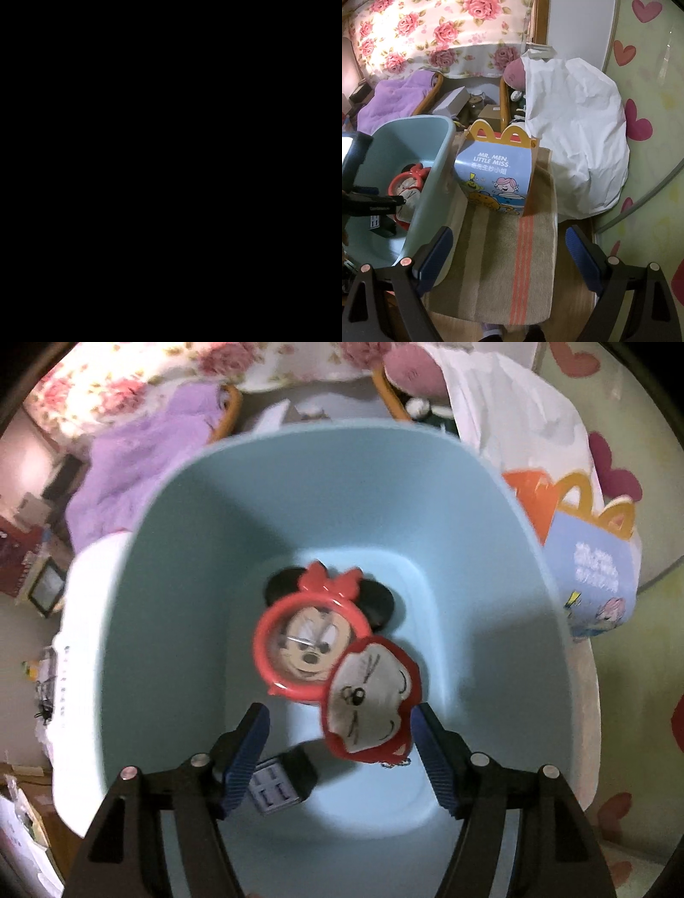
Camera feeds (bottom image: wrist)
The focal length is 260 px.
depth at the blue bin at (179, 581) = 0.181 meters.
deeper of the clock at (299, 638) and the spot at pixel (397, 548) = The spot at pixel (397, 548).
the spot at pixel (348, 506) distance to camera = 0.225 meters.
